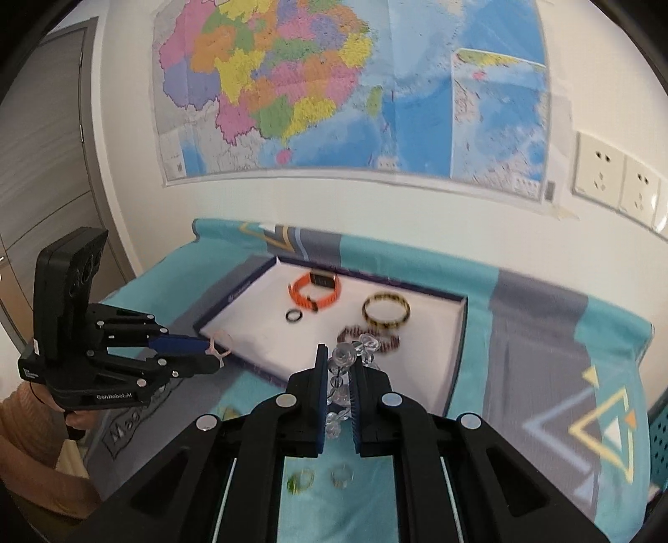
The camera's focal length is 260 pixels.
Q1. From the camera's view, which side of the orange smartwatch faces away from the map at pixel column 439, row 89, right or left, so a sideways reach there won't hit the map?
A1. left

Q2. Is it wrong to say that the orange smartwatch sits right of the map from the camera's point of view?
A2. yes

